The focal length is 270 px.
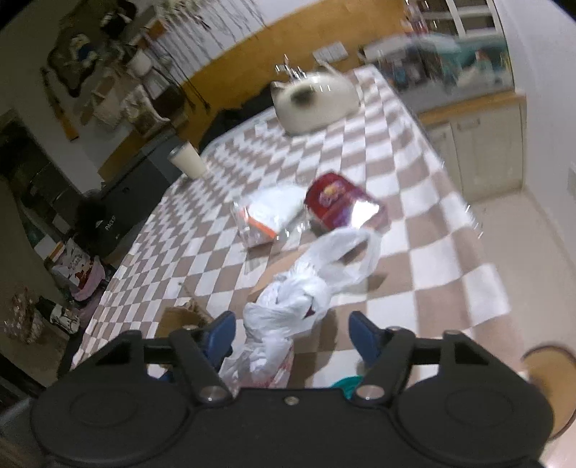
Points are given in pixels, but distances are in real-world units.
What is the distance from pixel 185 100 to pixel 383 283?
5.493 ft

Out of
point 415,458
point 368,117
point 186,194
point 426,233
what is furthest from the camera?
point 186,194

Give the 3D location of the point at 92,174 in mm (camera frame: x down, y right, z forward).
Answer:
(-665, -1769, 1785)

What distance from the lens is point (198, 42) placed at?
109.4 centimetres

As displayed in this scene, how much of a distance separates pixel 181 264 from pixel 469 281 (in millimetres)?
393

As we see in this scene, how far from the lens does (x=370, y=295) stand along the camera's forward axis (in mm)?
202

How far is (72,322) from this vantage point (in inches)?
52.41

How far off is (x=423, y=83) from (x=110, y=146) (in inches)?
84.36

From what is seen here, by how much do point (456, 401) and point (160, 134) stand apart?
1790mm

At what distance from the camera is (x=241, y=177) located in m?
0.515

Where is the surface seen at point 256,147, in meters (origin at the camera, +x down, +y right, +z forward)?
(-0.236, -0.087, 0.584)

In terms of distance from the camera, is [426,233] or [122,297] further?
[122,297]

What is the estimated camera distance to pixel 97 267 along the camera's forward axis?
174.3 cm

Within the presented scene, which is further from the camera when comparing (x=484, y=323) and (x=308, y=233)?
(x=308, y=233)

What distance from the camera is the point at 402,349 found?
77 mm

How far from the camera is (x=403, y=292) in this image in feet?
0.615

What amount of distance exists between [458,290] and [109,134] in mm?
2267

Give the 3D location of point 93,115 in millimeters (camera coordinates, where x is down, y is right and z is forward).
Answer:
(-1030, -1538, 1427)

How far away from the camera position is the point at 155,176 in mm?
1389

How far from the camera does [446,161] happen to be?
2.929ft

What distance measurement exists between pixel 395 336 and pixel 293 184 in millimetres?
293

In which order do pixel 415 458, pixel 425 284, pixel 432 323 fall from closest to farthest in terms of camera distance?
pixel 415 458 → pixel 432 323 → pixel 425 284
